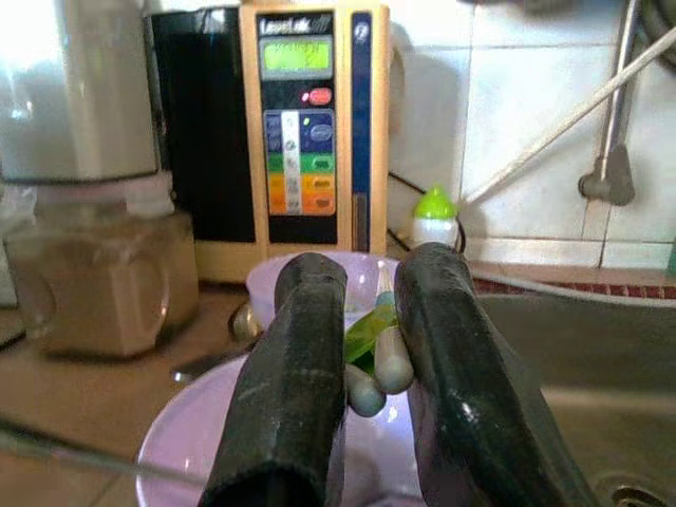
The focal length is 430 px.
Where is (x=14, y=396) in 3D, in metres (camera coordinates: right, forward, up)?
(-0.240, 0.313, -0.105)

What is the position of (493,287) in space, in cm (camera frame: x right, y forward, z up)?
(18.6, 51.2, -4.1)

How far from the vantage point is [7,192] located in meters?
0.312

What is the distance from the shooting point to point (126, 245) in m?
0.322

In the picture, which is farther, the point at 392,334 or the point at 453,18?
the point at 453,18

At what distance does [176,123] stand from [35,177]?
0.152m

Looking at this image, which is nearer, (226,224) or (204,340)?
(204,340)

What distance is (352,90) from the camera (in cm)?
39.0

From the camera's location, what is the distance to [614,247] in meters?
0.559

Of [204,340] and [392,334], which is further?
[204,340]

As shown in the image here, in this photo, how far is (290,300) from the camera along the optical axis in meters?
0.078

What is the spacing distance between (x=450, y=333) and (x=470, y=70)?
0.536 metres

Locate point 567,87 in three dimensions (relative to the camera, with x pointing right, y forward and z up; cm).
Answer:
(27.8, 51.2, 20.3)

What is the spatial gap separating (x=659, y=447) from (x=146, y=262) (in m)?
0.566

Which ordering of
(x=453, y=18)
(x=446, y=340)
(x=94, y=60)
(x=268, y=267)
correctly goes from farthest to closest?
(x=453, y=18) > (x=268, y=267) > (x=94, y=60) > (x=446, y=340)

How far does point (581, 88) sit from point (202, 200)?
0.464 metres

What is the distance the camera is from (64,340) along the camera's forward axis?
0.345m

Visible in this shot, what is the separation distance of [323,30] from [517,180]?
31.8 cm

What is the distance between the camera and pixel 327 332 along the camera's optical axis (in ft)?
0.222

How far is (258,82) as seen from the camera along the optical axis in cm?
39.7

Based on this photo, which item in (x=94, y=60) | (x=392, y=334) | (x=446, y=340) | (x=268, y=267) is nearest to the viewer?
(x=446, y=340)

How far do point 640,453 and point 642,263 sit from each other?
240 millimetres

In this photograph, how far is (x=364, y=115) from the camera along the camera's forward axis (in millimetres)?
395
